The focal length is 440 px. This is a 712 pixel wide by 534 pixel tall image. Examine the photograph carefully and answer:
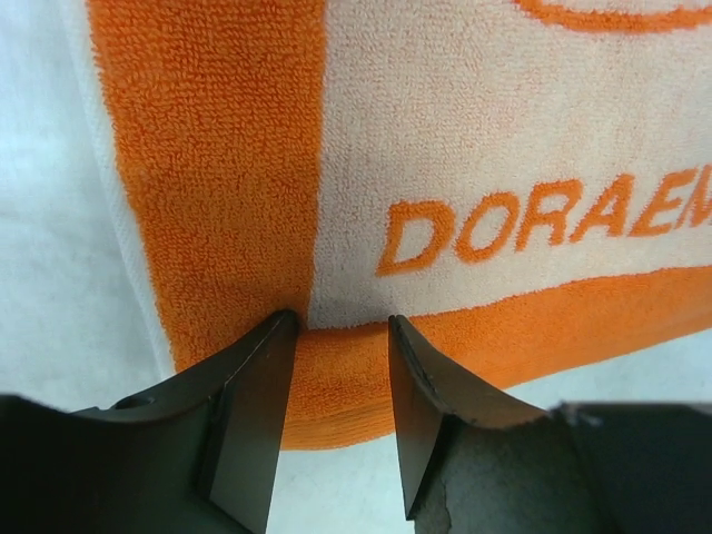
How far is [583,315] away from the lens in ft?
0.654

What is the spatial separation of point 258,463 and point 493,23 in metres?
0.129

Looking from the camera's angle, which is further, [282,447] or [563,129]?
[282,447]

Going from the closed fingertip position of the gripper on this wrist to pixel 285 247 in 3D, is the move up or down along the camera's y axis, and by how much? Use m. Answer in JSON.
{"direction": "up", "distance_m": 0.025}

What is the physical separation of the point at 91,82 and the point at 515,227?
0.444 feet

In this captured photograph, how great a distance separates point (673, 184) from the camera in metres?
0.174

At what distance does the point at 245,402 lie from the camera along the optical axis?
0.090 m

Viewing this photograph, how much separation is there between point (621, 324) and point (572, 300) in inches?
1.69

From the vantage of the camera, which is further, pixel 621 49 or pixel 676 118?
pixel 676 118

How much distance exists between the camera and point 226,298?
0.134m

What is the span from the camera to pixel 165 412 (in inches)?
2.53

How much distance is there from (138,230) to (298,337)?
2.47 inches

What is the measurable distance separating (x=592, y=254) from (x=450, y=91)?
103mm

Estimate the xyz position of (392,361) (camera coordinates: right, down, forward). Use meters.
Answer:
(0.012, 0.028, 0.138)

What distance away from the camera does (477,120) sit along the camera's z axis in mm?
132

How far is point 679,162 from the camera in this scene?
0.554ft

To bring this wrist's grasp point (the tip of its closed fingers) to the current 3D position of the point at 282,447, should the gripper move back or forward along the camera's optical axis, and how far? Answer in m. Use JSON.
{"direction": "forward", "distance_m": 0.028}

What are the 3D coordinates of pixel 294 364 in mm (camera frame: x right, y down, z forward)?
(-21, 33, 156)

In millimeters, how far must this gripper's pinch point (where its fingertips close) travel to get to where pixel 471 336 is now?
62

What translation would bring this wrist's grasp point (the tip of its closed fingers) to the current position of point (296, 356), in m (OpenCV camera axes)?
(-0.015, 0.013, 0.005)

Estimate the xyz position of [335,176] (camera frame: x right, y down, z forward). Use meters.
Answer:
(-0.005, -0.027, 0.126)

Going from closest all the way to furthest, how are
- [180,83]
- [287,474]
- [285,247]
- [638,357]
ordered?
[180,83] < [285,247] < [287,474] < [638,357]

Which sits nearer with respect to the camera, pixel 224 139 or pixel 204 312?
pixel 224 139

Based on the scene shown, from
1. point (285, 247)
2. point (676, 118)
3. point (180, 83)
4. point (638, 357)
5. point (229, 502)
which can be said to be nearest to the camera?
point (229, 502)

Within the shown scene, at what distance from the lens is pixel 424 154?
131mm

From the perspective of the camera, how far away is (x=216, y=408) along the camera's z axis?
0.242 feet

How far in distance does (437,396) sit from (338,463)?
15.2 centimetres
